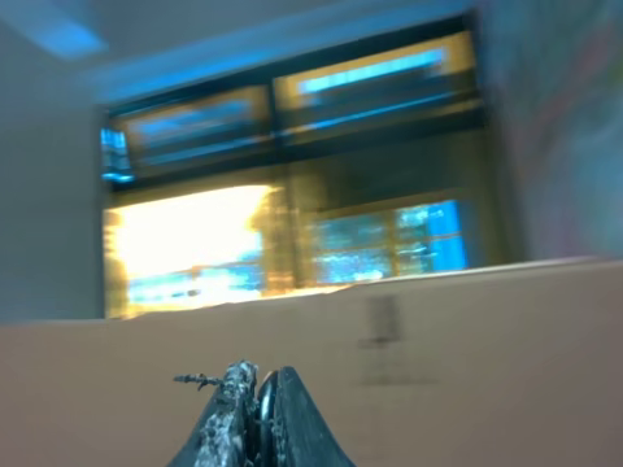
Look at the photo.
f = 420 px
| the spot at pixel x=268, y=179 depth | 1.94 m. |
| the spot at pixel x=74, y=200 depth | 1.97 m. |
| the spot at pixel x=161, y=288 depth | 1.98 m. |
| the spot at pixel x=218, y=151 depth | 2.01 m. |
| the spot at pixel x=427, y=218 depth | 1.77 m. |
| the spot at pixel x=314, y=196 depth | 1.89 m. |
